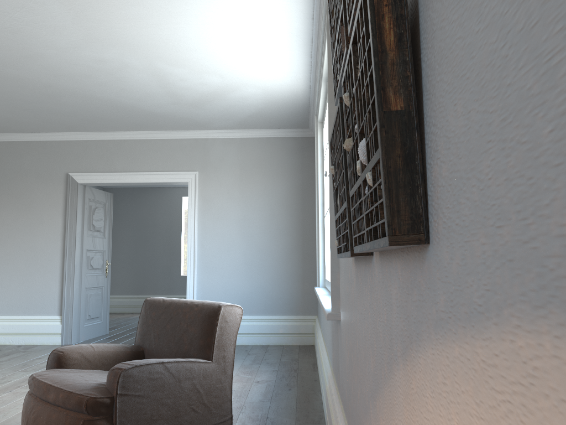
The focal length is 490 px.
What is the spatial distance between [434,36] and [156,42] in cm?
358

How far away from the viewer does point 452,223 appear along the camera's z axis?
575 mm

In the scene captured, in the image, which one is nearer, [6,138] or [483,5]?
[483,5]

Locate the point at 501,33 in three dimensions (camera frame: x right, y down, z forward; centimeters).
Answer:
(19, -15, 43)

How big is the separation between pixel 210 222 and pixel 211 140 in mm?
1080

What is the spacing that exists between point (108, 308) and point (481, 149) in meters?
7.38

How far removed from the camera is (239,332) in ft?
20.1

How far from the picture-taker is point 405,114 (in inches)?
27.6

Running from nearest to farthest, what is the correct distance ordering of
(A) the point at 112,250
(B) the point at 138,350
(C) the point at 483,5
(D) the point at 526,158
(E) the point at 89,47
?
(D) the point at 526,158
(C) the point at 483,5
(B) the point at 138,350
(E) the point at 89,47
(A) the point at 112,250

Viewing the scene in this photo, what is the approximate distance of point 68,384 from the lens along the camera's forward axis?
2.30 meters

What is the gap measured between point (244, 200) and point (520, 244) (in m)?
5.99

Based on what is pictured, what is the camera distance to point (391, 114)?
27.6 inches

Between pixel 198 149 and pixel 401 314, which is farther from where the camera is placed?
pixel 198 149

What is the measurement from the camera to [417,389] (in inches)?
30.1

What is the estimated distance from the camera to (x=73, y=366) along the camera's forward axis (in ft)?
8.80

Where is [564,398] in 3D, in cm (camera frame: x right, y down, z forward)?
(19, 13, 33)

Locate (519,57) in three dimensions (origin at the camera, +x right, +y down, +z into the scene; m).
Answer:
(0.19, -0.12, 0.40)

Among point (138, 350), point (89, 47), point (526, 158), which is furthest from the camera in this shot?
point (89, 47)

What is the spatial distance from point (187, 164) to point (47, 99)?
1.85 m

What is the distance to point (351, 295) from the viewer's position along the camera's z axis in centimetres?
181

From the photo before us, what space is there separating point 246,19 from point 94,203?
4.32 metres

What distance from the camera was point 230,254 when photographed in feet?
20.6

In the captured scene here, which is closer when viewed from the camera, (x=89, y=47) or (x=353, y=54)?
(x=353, y=54)
